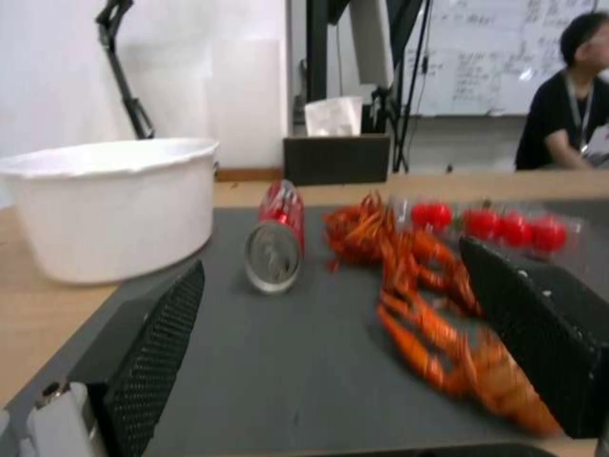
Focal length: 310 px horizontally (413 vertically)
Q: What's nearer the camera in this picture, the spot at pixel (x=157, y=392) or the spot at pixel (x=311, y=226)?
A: the spot at pixel (x=157, y=392)
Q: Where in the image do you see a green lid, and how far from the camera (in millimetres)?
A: I can't answer that: there isn't a green lid in the photo.
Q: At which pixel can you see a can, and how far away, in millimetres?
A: (x=276, y=237), 279 millimeters
